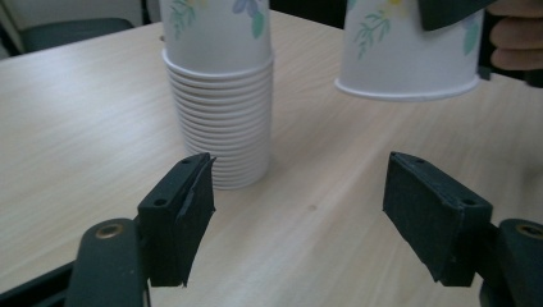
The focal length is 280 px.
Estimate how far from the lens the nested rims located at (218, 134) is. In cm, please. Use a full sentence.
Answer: The nested rims located at (218, 134) lies at roughly 19 cm from the camera.
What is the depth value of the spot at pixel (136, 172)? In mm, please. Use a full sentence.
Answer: In camera coordinates, the spot at pixel (136, 172) has a depth of 236 mm.
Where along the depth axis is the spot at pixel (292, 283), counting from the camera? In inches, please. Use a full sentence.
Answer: Looking through the camera, the spot at pixel (292, 283) is about 7 in away.
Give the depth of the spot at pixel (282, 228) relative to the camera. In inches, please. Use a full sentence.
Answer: The depth of the spot at pixel (282, 228) is 8 in.
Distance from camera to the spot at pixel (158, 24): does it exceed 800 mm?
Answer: nope
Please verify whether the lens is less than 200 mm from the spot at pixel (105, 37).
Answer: nope
